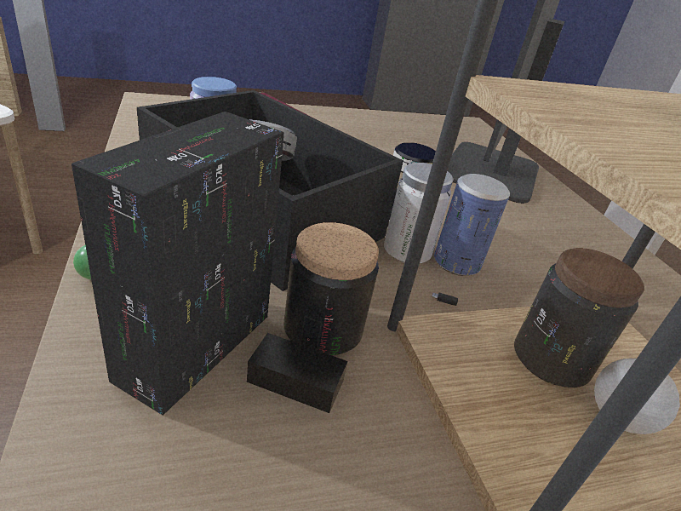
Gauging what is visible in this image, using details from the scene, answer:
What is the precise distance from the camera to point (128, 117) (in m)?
0.916

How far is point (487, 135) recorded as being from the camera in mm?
1151

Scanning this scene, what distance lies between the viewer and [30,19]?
2.027m

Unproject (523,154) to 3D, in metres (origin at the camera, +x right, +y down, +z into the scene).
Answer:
(0.408, -0.224, 1.082)

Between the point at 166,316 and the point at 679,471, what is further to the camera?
the point at 679,471

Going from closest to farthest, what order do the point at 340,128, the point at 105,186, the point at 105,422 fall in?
the point at 105,186
the point at 105,422
the point at 340,128

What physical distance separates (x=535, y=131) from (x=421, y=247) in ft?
0.600

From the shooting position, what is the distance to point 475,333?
53.5cm

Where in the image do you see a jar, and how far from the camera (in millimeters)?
[409, 212], 609 millimeters

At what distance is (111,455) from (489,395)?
1.087 ft

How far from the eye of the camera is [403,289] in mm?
508

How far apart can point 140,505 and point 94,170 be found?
0.236 metres

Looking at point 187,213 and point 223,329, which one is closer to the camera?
point 187,213

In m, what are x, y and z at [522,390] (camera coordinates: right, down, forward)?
(0.177, 0.132, 0.476)

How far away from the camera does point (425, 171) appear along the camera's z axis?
61.1cm

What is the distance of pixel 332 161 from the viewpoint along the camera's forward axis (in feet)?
2.327

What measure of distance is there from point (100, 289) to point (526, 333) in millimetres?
393

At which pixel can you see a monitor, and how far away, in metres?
[520, 166], 0.991 metres

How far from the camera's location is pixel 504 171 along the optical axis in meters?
0.931
